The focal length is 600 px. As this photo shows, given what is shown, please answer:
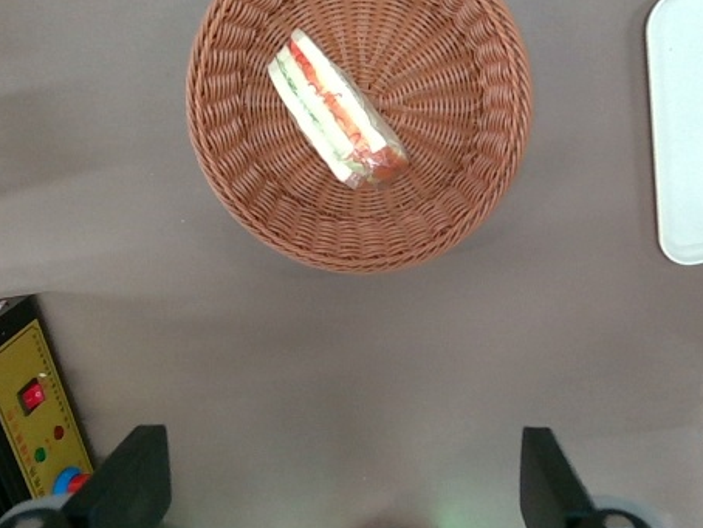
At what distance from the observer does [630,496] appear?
27.43 inches

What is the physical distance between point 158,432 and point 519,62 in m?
0.434

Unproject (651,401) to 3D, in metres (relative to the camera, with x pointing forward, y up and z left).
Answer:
(0.653, -0.154, -0.335)

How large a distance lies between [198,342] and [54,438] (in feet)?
0.561

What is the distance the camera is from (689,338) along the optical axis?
62.4cm

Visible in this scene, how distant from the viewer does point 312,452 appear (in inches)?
27.34

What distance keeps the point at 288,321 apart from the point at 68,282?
0.227 metres

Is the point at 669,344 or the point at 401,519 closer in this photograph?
the point at 669,344

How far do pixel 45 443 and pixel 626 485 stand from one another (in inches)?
25.01

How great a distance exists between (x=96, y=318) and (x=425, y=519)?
43.8cm

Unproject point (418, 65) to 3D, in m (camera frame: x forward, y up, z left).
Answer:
(0.527, 0.177, -0.061)

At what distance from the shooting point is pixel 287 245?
55.4 cm

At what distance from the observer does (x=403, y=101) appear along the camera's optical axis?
54.0 centimetres

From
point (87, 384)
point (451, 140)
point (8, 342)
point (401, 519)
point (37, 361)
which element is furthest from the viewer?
point (401, 519)

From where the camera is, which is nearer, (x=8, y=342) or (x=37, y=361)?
(x=8, y=342)

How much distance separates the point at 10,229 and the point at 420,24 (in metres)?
0.448

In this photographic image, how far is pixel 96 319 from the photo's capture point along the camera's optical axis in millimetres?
649

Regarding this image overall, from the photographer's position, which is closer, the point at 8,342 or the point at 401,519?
the point at 8,342

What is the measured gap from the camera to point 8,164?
596 millimetres

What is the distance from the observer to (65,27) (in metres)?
0.550

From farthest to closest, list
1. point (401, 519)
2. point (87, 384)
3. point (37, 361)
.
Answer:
point (401, 519)
point (87, 384)
point (37, 361)

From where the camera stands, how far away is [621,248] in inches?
23.36

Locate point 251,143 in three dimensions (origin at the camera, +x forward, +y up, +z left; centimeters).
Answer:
(56.6, 11.3, 9.2)
